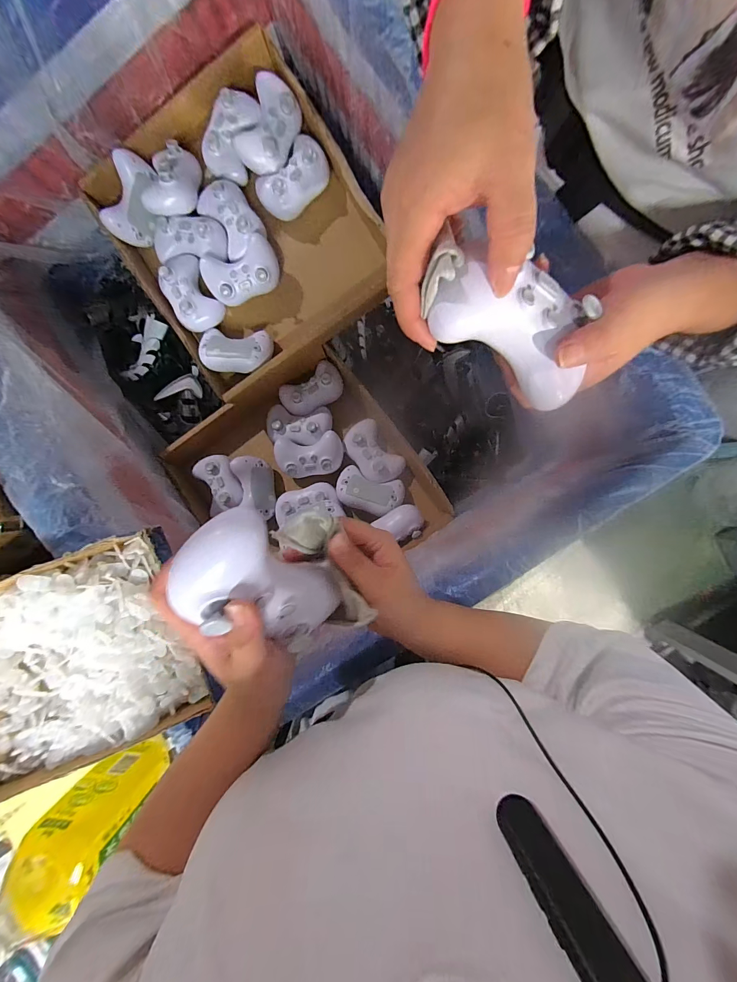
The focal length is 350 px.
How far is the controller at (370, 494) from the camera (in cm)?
58.0
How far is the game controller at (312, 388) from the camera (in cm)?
61.4
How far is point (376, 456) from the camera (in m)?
0.569
